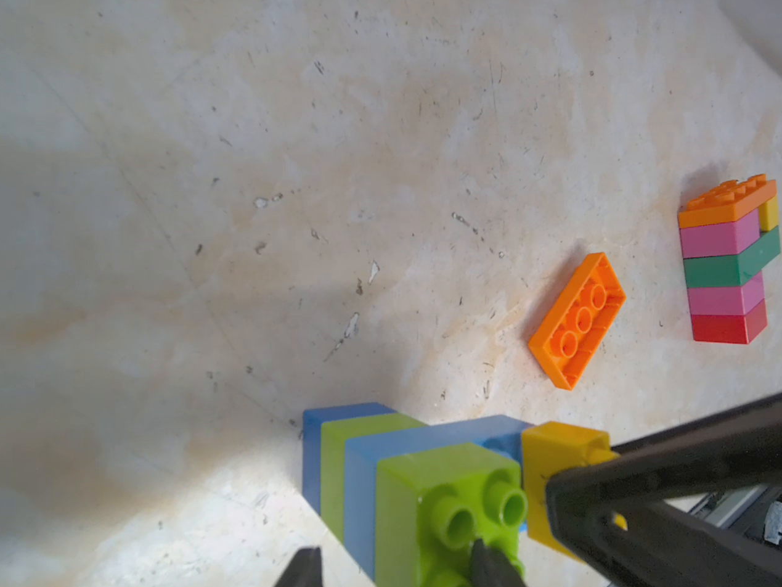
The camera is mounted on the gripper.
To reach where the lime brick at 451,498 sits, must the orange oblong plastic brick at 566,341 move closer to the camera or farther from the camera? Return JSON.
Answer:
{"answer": "closer"}
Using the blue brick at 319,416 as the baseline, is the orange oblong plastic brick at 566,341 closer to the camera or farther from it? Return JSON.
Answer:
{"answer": "farther"}
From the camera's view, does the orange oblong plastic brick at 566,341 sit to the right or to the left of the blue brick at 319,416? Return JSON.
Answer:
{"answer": "right"}
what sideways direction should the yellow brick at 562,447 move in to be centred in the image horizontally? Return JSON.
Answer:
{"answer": "left"}
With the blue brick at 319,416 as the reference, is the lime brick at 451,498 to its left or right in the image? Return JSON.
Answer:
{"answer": "right"}
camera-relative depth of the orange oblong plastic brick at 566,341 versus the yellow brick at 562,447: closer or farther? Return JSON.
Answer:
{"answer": "farther"}
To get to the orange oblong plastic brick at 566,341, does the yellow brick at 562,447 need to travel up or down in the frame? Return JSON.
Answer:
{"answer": "up"}
